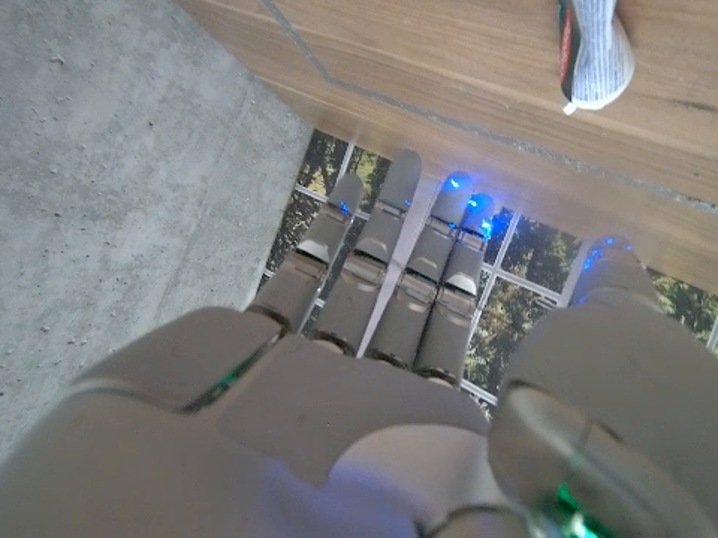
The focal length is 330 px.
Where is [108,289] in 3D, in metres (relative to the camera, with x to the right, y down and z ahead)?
(-0.390, 0.031, 0.599)

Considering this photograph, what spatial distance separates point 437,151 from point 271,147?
1.248 ft

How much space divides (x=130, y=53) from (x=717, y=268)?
2.605 ft

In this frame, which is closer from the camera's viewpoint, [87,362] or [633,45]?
[633,45]

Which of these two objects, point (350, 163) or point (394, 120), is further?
point (350, 163)

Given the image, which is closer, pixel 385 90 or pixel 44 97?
pixel 385 90

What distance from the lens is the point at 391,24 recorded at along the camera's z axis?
0.928 feet

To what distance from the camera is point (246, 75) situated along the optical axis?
0.632m

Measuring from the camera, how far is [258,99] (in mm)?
668

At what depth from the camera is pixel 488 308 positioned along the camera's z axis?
0.579 m

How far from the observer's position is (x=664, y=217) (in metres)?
0.314

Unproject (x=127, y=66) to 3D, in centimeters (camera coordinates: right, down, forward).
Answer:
(-30.0, -24.8, 50.6)

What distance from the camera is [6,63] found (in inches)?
16.89

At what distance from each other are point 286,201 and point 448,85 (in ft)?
1.845

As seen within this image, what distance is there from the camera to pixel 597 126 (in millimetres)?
249

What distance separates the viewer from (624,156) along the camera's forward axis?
0.862 ft

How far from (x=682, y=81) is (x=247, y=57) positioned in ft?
1.846
